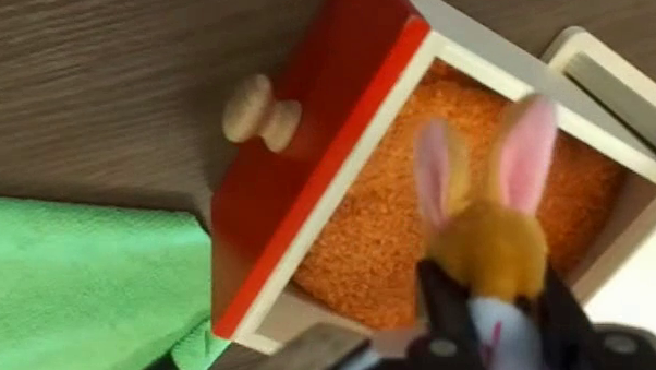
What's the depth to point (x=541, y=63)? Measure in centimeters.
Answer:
Looks like 33.1 centimeters.
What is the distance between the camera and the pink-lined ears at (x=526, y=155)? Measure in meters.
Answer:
Estimated at 0.174 meters.
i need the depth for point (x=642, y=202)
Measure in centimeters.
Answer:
I'd say 24.9 centimeters.
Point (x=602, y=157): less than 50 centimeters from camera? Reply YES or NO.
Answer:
YES.
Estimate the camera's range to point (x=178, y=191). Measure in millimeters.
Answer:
It's about 346 millimeters away.
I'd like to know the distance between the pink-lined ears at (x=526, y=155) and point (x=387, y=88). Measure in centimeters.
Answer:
~6.9 centimeters
